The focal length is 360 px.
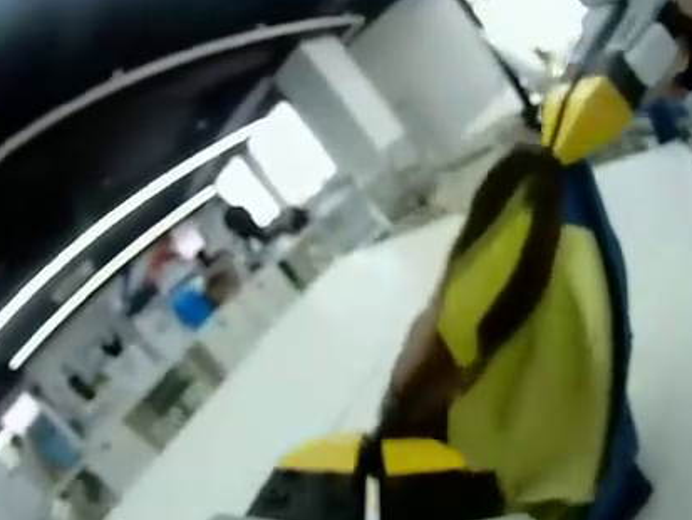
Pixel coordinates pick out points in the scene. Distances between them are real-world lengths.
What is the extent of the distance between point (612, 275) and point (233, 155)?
25.320 ft

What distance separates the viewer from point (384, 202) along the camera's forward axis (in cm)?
365.0

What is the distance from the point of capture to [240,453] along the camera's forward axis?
0.59 meters

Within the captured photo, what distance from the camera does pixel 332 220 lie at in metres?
2.69

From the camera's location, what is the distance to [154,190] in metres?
4.97

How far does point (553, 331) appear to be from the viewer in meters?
0.14

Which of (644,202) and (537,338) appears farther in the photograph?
(644,202)

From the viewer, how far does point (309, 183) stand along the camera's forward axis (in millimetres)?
6499

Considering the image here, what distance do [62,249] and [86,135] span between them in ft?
7.13

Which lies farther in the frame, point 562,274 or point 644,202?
point 644,202

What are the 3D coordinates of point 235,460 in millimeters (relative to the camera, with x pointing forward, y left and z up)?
(574, 215, -373)

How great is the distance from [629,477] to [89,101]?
3143 mm

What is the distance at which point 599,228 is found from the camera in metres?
0.15

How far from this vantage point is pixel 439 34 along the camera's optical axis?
13.574 feet

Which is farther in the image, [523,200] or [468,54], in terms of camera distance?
[468,54]

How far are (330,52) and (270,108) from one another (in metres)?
2.00

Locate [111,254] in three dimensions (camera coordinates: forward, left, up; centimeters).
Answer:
(603.8, 470.9, 18.8)

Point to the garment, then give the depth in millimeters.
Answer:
(538, 343), 145 millimeters
